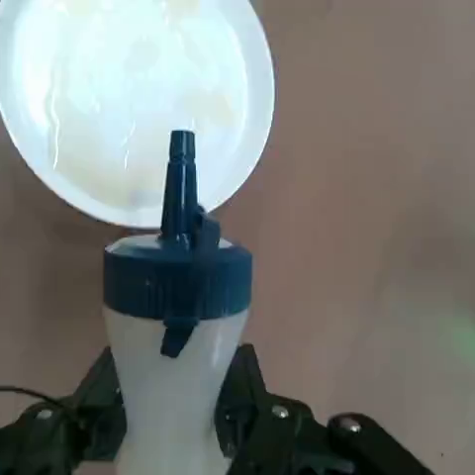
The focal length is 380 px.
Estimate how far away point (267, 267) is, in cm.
32.9
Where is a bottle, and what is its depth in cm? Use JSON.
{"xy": [176, 284], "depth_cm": 10.1}
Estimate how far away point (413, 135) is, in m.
0.374
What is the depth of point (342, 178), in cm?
34.6
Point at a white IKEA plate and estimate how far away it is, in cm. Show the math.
Pixel: (97, 78)
Endpoints: (1, 113), (272, 113)
Span in pixels = 272 - 1 = 271 px
Physical span ≈ 17.7 cm
Distance from the camera = focal length · physical span / span in pixels = 380 · 17.7 / 271 = 24.8 cm
